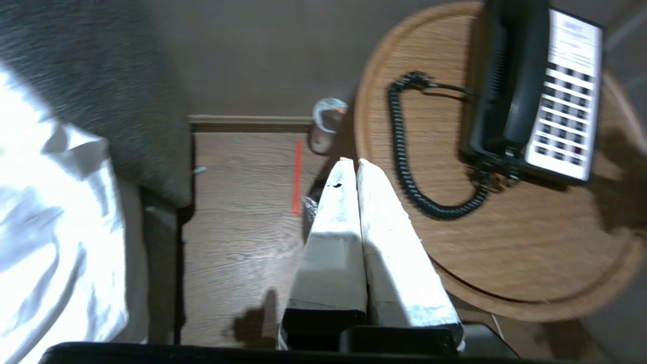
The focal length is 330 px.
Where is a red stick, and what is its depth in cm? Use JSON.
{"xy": [297, 150], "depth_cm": 101.3}
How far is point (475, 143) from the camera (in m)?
0.353
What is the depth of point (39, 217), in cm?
27.9
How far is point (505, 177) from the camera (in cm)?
35.4
